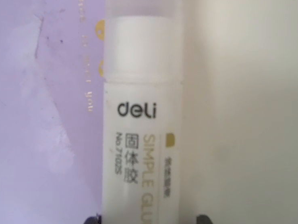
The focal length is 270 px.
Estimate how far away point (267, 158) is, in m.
0.094
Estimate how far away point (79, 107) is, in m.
0.107
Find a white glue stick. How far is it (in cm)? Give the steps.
Position in the image: (141, 131)
Edges: (103, 143), (178, 144)
Apparent span = sqrt((178 - 103)^2 + (144 - 143)^2) = 75 px
Actual span: about 2.3 cm
Depth = focal length * actual span / apparent span = 270 * 2.3 / 75 = 8.3 cm
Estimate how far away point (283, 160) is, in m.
0.092
